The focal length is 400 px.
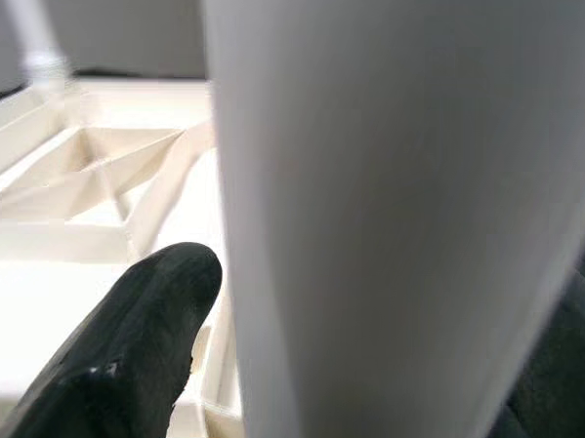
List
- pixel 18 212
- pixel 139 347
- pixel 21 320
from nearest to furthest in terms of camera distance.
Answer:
pixel 139 347 → pixel 21 320 → pixel 18 212

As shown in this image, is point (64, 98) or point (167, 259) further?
point (64, 98)

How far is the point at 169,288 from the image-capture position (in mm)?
72

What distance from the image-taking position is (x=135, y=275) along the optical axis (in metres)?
0.07

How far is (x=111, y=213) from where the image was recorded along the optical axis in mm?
268

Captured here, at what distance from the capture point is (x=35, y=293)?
20.4 centimetres

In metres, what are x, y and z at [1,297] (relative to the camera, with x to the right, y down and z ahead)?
(-0.145, 0.039, 0.199)

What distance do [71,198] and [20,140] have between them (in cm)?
13.9

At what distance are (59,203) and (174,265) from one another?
232 mm

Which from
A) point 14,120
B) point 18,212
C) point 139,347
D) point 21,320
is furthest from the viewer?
point 14,120

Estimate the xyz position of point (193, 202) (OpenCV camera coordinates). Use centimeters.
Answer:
(-7.0, -1.2, 28.4)

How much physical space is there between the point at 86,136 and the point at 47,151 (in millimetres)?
36

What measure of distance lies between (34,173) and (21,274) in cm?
12.2

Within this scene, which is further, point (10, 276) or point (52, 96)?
point (52, 96)

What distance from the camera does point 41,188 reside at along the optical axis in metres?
0.28

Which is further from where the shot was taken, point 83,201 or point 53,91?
point 53,91

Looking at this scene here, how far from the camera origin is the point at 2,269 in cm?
21.7

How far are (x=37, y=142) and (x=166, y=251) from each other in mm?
343

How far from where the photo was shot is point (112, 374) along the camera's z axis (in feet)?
0.18

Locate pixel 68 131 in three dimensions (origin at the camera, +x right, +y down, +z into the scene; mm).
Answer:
(-216, -85, 383)

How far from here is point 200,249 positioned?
8.9cm

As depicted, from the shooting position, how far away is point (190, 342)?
0.08 metres

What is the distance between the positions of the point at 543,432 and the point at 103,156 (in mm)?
346
